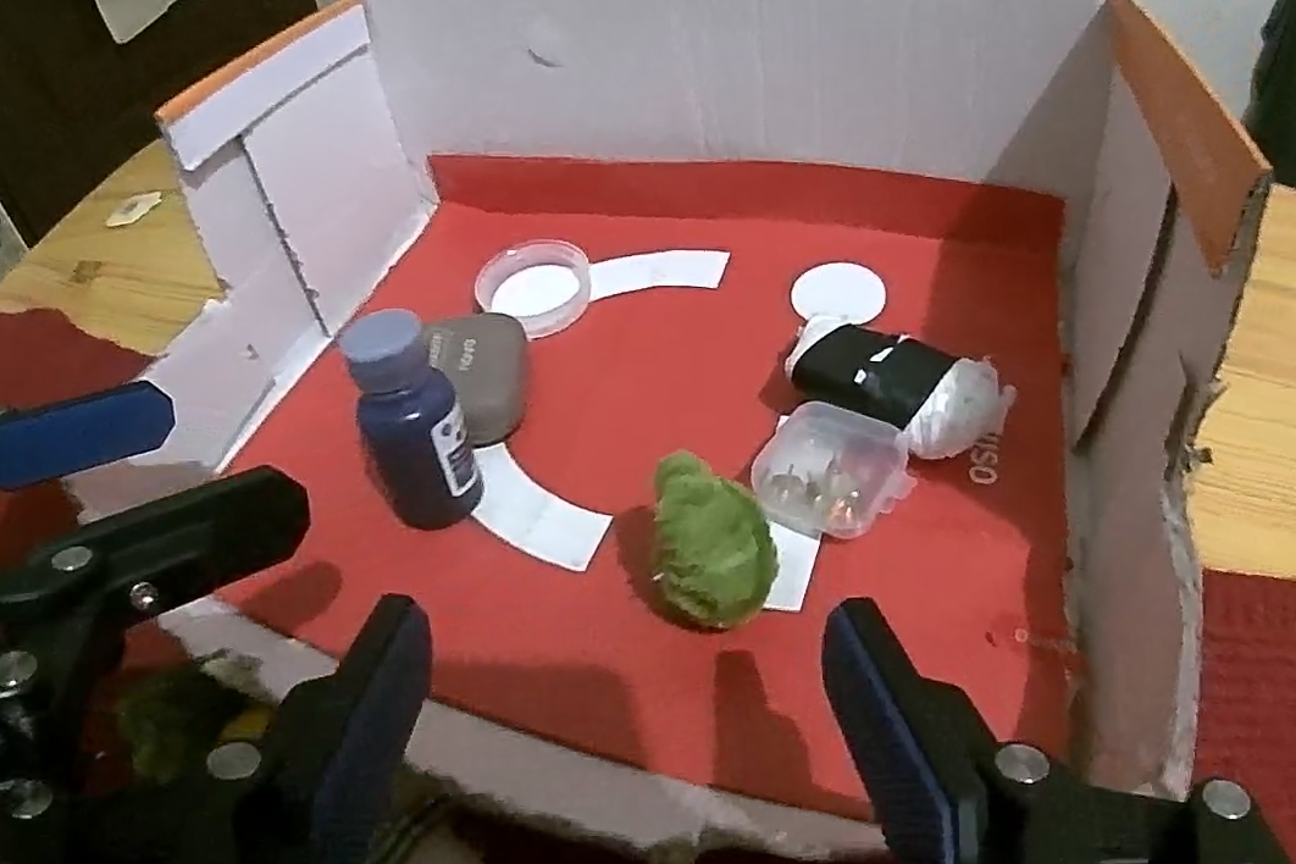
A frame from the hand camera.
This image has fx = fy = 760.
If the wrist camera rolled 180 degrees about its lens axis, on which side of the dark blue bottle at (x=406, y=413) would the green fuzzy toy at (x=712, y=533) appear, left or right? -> left
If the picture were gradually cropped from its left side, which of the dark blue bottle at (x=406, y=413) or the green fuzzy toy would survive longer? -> the green fuzzy toy
